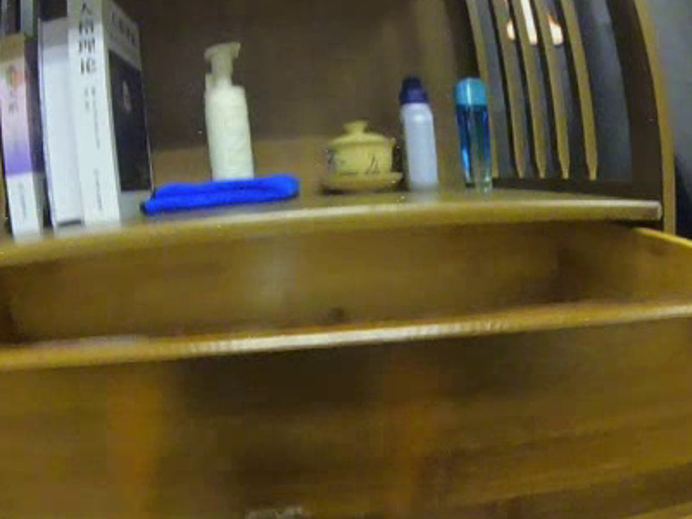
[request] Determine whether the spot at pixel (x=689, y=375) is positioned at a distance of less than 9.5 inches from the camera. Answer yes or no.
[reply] yes
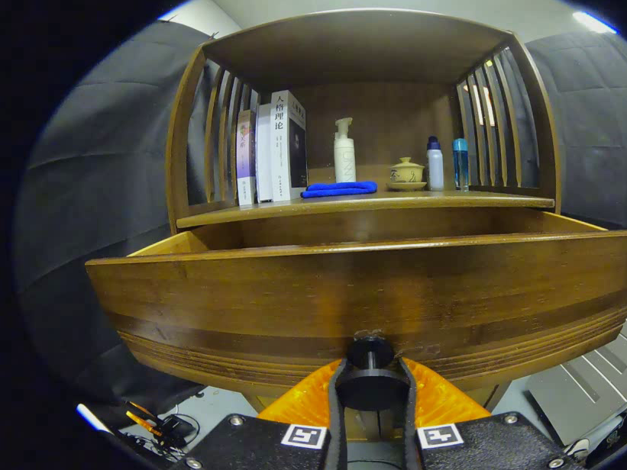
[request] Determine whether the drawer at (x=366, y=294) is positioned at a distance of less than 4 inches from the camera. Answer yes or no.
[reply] no
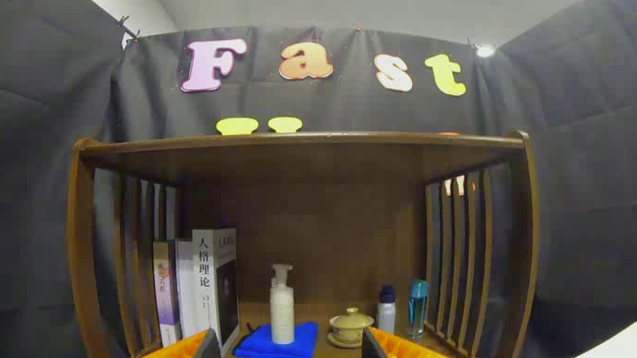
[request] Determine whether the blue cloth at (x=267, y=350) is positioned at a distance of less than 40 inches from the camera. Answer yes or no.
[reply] yes
